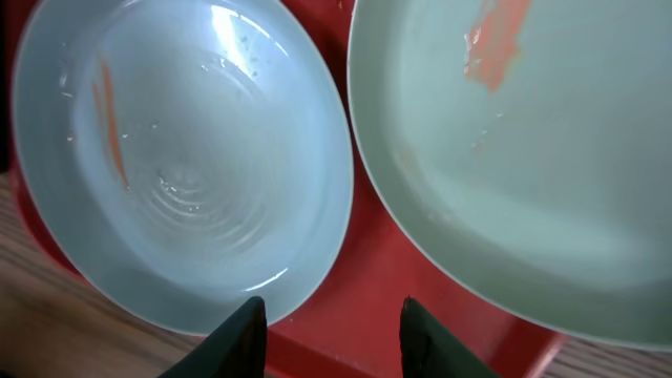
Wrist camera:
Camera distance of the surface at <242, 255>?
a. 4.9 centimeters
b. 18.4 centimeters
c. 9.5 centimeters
b

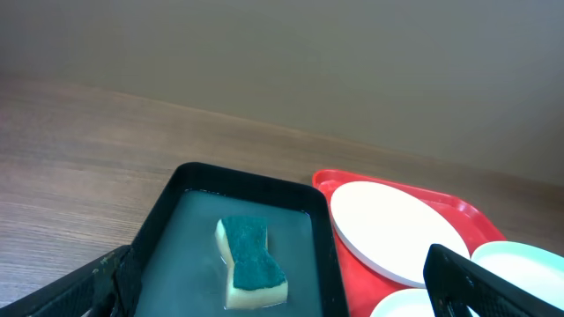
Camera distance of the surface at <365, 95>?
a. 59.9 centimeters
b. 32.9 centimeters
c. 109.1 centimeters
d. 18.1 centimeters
a

